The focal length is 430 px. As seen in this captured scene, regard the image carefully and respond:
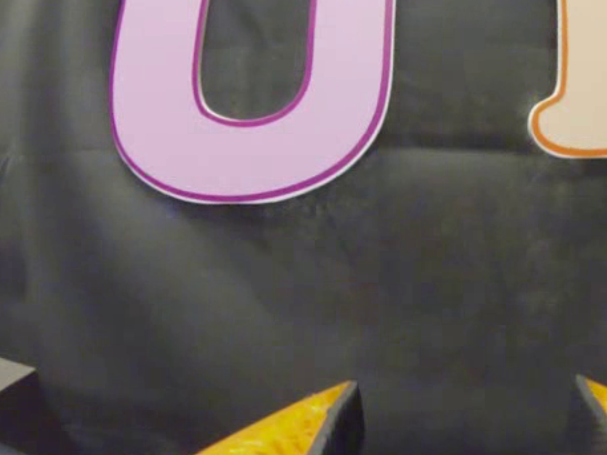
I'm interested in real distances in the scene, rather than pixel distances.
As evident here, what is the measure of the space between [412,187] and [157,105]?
0.21 m

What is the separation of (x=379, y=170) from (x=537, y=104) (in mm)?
125

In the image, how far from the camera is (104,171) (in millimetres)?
327

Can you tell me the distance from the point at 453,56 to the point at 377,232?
0.499 feet

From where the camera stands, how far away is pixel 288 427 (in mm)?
118

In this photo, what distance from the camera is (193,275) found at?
324 mm

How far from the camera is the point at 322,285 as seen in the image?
30.7 cm

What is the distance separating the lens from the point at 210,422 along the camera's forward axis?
0.34 metres

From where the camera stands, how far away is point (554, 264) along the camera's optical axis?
0.909 ft

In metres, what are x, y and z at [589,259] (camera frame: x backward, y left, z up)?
(-0.272, -0.209, -0.029)

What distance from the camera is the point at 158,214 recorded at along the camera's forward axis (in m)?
0.32

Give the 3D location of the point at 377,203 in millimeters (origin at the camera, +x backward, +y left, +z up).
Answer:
(-293, -50, 19)

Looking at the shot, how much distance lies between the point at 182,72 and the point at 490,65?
22.6cm

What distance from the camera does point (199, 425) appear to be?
1.135 feet

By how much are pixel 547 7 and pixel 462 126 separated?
0.13 metres

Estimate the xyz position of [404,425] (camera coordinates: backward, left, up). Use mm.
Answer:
(-315, -68, -184)

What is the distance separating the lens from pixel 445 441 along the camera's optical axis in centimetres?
31.4

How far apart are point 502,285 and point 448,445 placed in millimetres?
172
